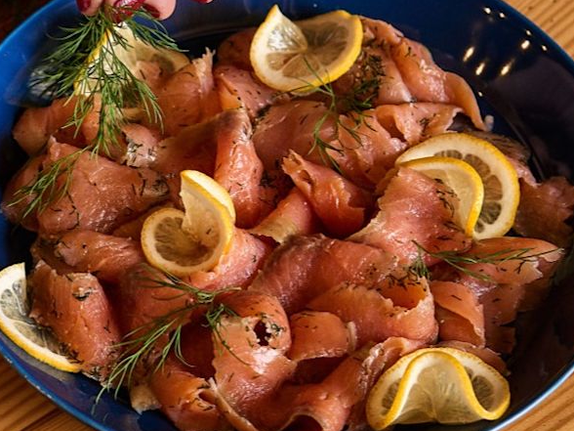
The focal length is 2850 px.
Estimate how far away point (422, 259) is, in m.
1.03
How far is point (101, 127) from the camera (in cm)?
106.0
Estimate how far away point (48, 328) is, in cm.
103.1
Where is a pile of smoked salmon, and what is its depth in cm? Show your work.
Position in the image: (289, 241)
Edges: (34, 249), (572, 230)
Size in the image = sqrt((572 - 34)^2 + (249 - 230)^2) = 538 px
Physical size ≈ 19.5 cm
Depth = focal length * physical size / size in the image = 2850 * 19.5 / 538 = 103.3 cm
